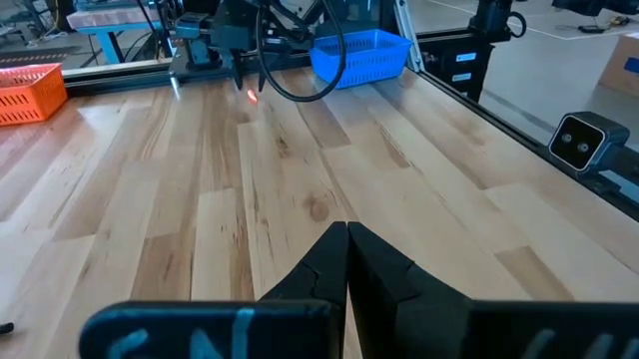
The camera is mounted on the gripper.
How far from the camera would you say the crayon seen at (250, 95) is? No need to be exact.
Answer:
53 cm.
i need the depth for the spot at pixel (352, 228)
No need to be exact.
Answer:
10 cm.
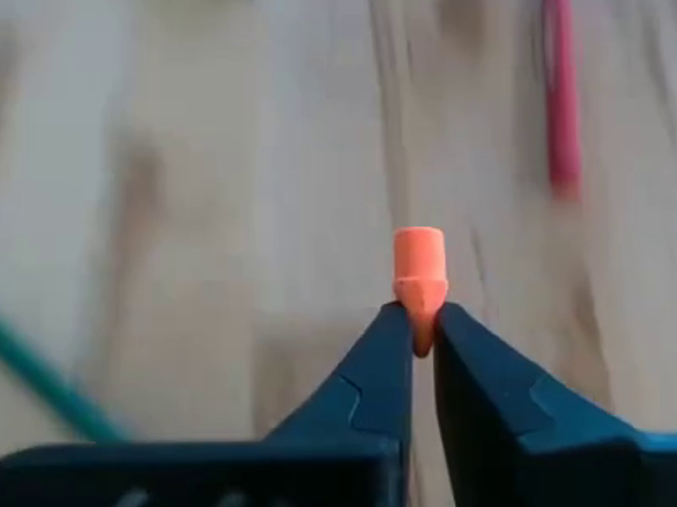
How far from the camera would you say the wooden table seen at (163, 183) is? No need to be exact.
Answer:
16 cm.
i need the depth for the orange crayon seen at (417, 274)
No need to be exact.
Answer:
11 cm.
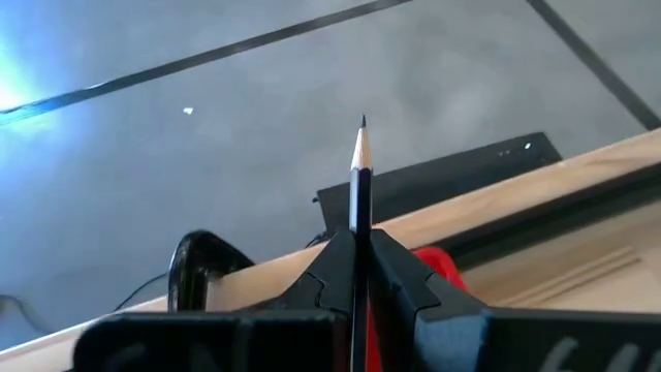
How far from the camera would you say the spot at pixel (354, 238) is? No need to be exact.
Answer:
10 cm.
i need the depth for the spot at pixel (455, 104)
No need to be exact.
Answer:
130 cm.
